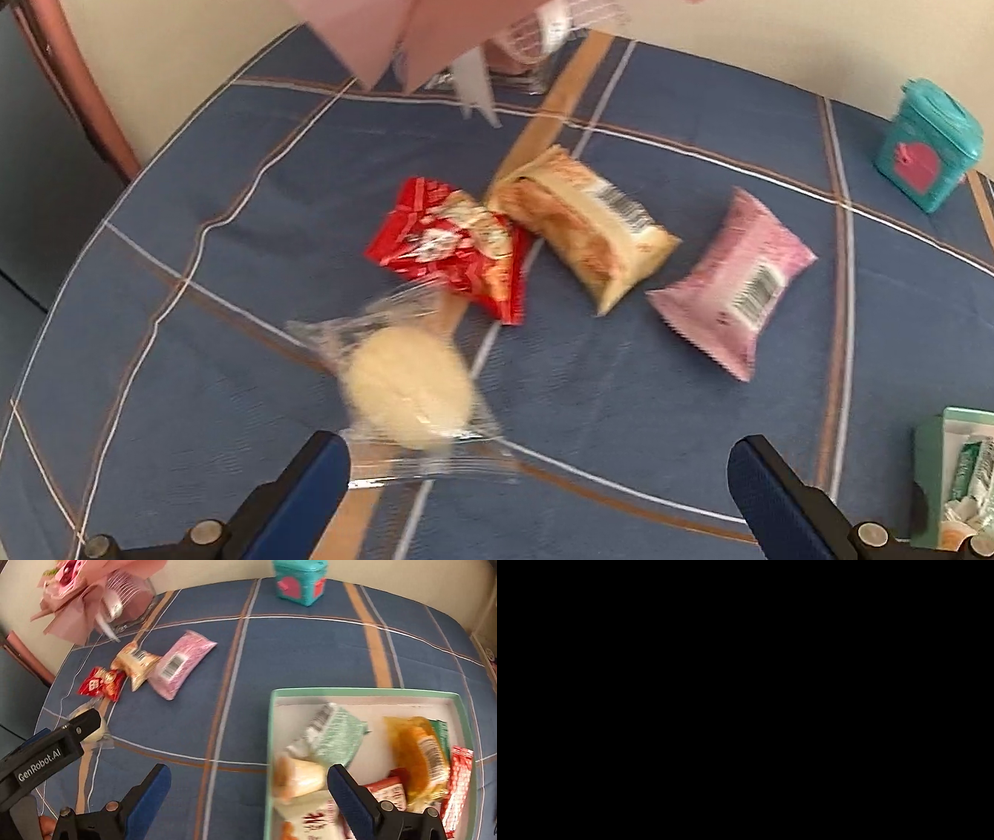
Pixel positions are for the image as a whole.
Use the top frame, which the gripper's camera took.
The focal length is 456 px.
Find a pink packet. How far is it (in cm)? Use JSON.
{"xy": [735, 283], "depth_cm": 21.0}
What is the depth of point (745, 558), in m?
0.174
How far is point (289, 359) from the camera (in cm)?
23.0
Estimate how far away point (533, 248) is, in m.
0.263
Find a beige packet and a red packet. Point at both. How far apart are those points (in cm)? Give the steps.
Beige packet: at (588, 223), depth: about 22.6 cm
Red packet: at (453, 246), depth: about 22.3 cm
Gap in the image plane: about 6.8 cm
Depth gap = 22.6 - 22.3 = 0.3 cm
Straight-line distance = sqrt(gap in the image plane^2 + depth gap^2) = sqrt(6.8^2 + 0.3^2) = 6.8 cm
